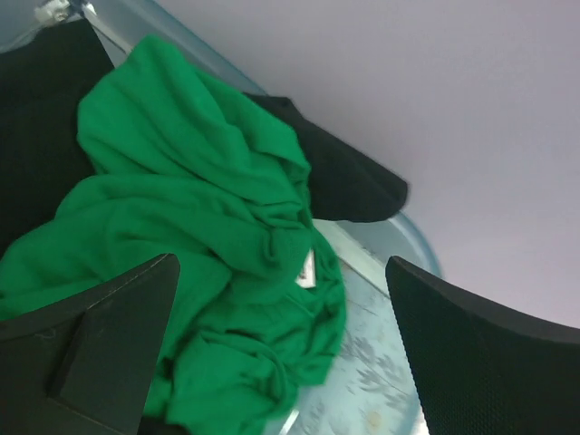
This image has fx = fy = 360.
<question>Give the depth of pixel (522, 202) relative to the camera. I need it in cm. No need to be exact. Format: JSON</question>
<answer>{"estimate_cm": 19}</answer>
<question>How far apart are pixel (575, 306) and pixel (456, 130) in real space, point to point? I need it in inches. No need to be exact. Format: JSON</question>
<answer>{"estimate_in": 6}</answer>
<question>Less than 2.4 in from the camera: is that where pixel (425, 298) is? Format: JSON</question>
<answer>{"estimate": false}</answer>
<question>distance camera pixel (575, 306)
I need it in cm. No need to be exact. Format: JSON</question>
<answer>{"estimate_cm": 24}</answer>
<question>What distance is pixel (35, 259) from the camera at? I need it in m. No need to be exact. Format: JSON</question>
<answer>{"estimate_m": 0.17}</answer>
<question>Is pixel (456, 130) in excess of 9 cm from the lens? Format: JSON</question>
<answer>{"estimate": true}</answer>
